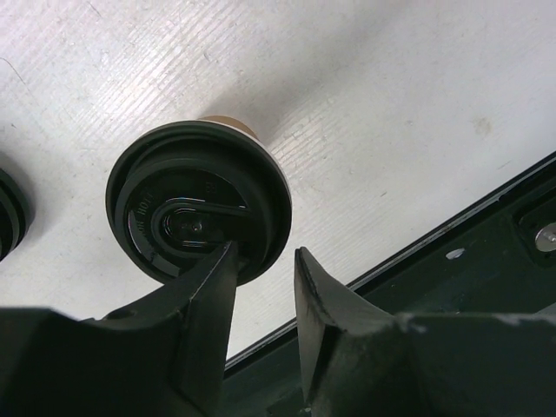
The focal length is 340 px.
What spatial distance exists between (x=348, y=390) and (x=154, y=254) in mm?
132

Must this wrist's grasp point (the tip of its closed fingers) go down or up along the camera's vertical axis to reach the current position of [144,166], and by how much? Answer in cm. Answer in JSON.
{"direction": "up", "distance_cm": 3.6}

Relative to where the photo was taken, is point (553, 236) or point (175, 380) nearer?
point (175, 380)

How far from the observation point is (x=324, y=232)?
285 mm

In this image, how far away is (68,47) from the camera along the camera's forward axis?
0.704 feet

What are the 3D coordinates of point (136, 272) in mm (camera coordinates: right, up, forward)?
(-120, -52, 292)

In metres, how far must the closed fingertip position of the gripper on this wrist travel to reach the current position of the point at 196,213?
0.03

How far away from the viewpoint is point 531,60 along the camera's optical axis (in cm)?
23.3

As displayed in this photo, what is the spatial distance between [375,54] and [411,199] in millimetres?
116

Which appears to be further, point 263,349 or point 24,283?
point 263,349

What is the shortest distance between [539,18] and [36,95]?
33.6 cm

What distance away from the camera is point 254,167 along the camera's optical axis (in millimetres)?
151

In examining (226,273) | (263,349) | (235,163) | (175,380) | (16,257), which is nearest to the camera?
(175,380)

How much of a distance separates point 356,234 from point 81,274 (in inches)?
9.35

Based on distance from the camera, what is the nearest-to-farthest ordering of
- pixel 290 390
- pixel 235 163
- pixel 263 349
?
1. pixel 235 163
2. pixel 263 349
3. pixel 290 390

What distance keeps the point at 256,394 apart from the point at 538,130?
362mm

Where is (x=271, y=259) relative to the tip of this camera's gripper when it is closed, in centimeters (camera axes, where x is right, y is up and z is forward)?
(0.3, -0.6, 2.0)

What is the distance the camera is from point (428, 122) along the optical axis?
24.9 cm

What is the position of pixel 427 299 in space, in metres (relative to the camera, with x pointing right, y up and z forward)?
(0.145, -0.083, 0.325)

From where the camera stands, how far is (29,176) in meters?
0.25

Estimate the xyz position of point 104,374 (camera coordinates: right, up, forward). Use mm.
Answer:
(-23, -22, 45)

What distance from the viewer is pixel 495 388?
0.03 m

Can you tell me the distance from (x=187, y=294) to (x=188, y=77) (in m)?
0.18

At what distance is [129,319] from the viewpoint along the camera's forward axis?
0.222ft

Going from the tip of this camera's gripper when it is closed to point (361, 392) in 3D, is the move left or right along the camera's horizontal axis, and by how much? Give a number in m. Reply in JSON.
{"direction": "right", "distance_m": 0.016}

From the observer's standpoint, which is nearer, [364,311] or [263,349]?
[364,311]

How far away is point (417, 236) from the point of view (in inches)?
11.55
